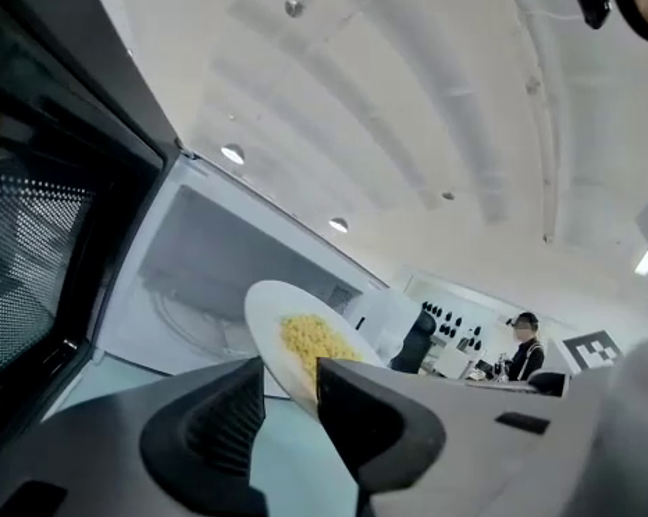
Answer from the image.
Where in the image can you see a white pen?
I don't see a white pen.
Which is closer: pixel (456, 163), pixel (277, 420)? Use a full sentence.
Between pixel (456, 163) and pixel (277, 420), the one that comes first in depth is pixel (277, 420).
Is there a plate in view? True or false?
true
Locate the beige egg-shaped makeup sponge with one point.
I don't see any beige egg-shaped makeup sponge in this image.
